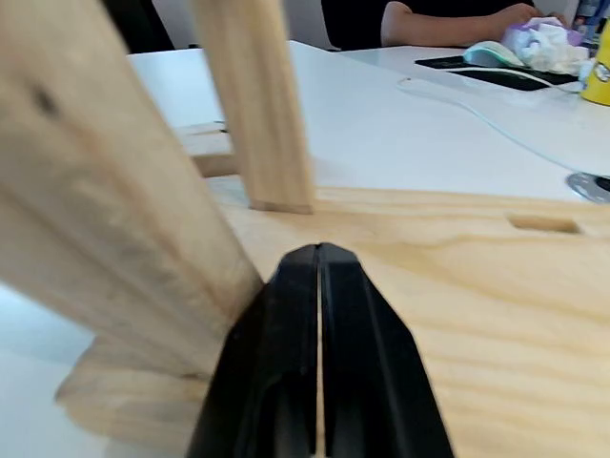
[INFO] lens-to-surface at (x=166, y=310) distance (centimeters): 7
[INFO] lens-to-surface at (x=139, y=269) distance (centimeters): 7
[INFO] lens-to-surface at (x=397, y=19) distance (centimeters): 77
[INFO] lens-to-surface at (x=513, y=149) distance (centimeters): 27
